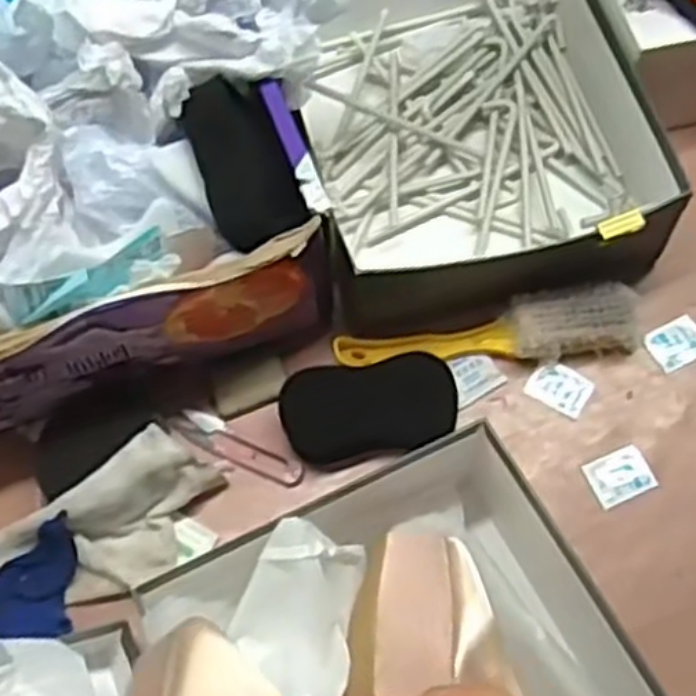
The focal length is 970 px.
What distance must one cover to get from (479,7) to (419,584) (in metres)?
0.54

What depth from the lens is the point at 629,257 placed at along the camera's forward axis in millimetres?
723

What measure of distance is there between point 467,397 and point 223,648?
1.086 feet

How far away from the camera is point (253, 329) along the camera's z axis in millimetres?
710

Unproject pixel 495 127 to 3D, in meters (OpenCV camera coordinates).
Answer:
(0.123, -0.183, 0.809)

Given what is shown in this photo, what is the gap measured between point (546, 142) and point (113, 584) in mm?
481

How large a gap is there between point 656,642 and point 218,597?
296mm

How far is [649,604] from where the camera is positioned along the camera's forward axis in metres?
0.66

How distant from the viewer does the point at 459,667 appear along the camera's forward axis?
1.829ft

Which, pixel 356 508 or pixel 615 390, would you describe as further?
pixel 615 390

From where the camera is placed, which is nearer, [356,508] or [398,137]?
[356,508]

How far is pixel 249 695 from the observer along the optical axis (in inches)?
17.17

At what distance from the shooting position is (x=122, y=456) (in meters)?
0.65

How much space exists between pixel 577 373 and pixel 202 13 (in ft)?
1.23

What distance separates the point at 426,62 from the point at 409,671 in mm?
521

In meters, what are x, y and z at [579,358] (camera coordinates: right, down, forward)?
(0.177, 0.008, 0.736)

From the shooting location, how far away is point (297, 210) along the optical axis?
2.045 feet

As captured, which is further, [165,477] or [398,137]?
[398,137]

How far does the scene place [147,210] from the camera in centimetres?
63.8

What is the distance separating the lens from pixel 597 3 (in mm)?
766

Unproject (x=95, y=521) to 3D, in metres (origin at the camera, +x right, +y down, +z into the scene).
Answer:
(-0.170, 0.118, 0.659)
